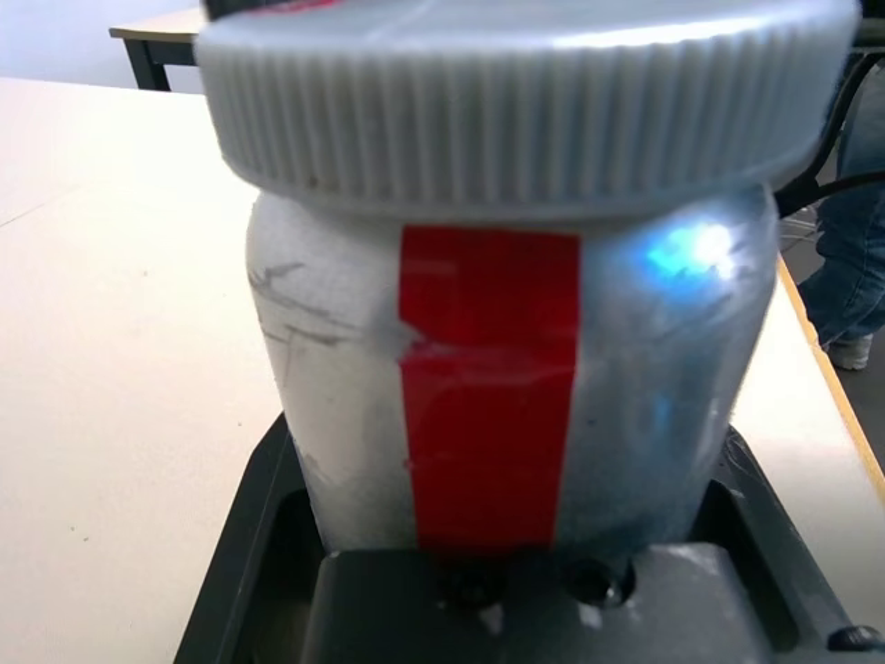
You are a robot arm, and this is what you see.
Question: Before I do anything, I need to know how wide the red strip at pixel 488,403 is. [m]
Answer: 0.017 meters

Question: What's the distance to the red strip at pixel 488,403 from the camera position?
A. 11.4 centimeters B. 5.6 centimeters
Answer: B

